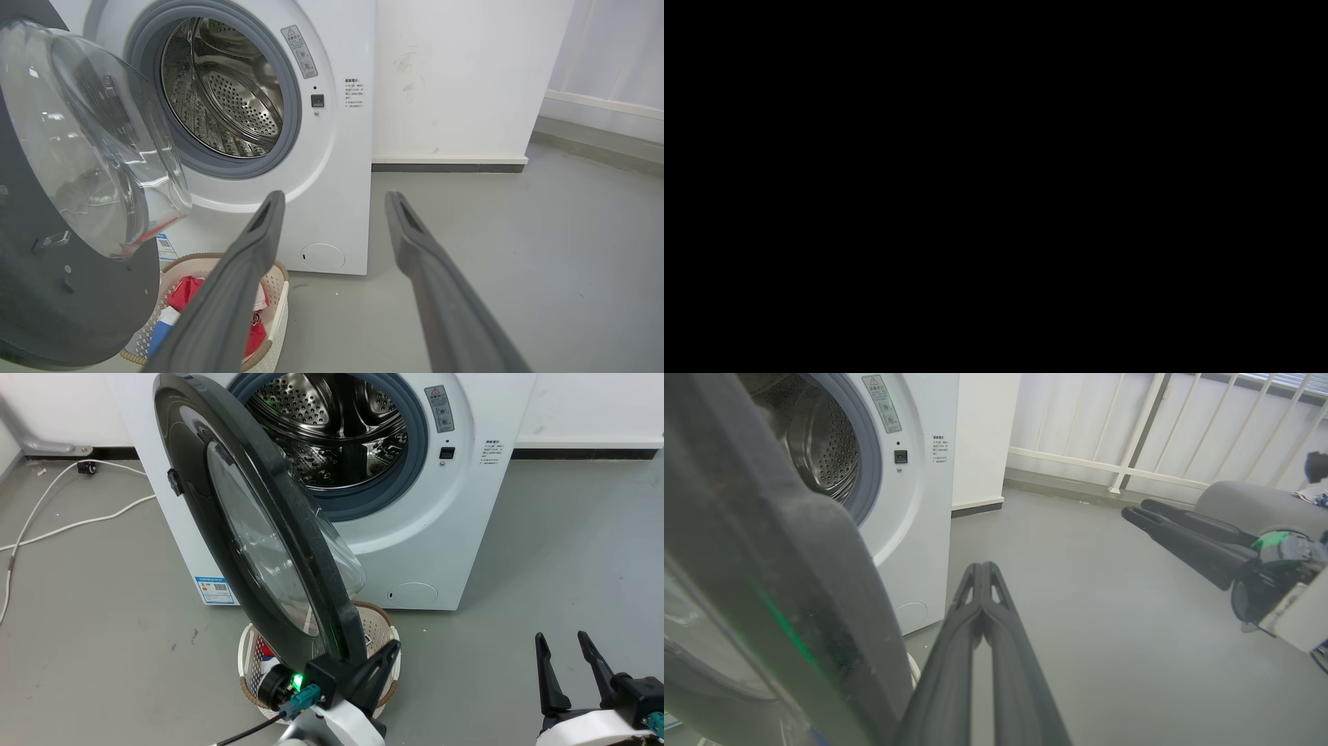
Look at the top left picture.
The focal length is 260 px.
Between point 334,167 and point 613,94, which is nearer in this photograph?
point 334,167

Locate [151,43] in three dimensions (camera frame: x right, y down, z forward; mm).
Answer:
(-318, -254, 455)

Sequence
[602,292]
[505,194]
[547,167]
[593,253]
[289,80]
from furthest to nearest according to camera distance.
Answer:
[547,167]
[505,194]
[593,253]
[602,292]
[289,80]

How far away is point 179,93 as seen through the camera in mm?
733

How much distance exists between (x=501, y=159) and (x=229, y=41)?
3.672ft

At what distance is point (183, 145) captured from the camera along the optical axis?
574 millimetres

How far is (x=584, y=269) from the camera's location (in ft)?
2.212

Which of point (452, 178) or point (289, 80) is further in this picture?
point (452, 178)

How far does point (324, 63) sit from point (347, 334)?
56.4 cm

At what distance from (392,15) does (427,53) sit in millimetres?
176

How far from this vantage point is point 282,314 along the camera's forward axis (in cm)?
46.6

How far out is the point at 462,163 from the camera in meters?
1.089

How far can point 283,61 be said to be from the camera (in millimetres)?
423

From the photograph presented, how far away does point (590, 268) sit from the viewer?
672 millimetres

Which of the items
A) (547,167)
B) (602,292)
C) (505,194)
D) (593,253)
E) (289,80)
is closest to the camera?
(289,80)

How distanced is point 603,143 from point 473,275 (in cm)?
115.4

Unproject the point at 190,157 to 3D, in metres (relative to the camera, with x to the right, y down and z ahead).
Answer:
(-0.303, -0.058, 0.563)

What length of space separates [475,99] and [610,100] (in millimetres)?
836

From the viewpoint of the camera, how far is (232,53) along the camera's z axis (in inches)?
30.81

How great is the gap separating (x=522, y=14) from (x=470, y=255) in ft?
2.625

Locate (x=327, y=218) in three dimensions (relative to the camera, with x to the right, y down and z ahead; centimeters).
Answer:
(-0.2, 7.7, 57.4)

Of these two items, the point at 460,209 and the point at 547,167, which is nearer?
the point at 460,209

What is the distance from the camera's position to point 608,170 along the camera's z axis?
105.5 centimetres
